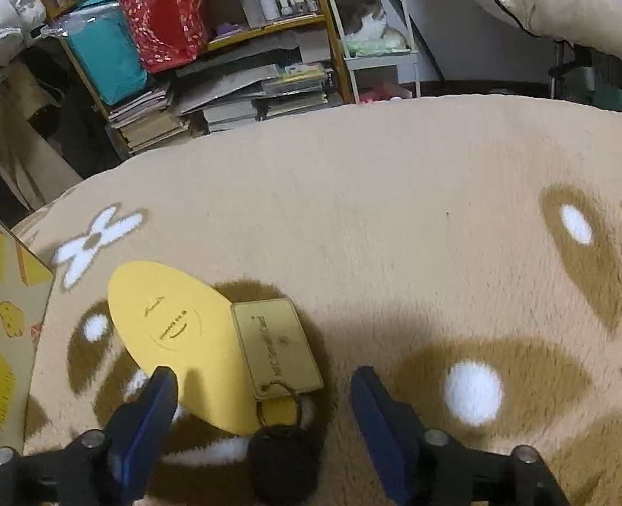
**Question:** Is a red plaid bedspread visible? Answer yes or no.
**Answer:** no

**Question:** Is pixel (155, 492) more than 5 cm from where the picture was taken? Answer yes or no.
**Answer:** yes

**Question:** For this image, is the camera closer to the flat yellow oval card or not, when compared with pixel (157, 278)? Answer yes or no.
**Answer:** yes

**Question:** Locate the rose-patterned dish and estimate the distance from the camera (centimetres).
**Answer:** not found

